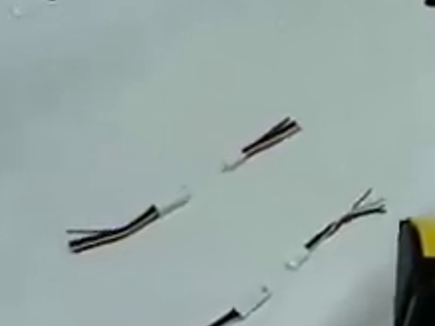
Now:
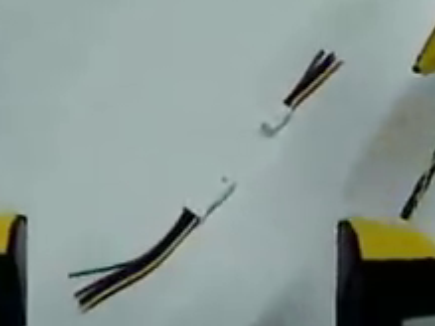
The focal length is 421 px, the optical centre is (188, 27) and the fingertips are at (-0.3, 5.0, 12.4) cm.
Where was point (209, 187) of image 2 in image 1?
[170, 192]
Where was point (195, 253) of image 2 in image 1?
[153, 238]
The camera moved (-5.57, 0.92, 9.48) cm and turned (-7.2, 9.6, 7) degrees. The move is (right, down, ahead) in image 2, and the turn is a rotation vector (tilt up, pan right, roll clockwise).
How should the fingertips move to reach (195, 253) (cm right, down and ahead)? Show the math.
Same point in image 1: (153, 238)
Lens distortion: large, but it mostly cancels out here
Without the rotation = (153, 238) rotated by (7.2, -9.6, -7) degrees = (107, 186)
Disparity in x = 107 - 195 = -88 px
Pixels from centre = 107 - 188 = -81 px
Depth = (focal length × move right - pixels from centre × move ahead) / disparity = (421 × (-5.57) - (-81) × 9.48) / (-88) = (-2344.97 - (-767.88)) / (-88) = -1577.09 / (-88) = 17.9 cm
Right of the camera ≈ 0.3 cm
Down from the camera ≈ 10.7 cm
From the fingertips = (right, down, depth) - fingertips = (0.3, 10.7, 17.9) - (-0.3, 5.0, 12.4) = (0.6, 5.7, 5.5) cm
Would closing now pinch that exact spot? no
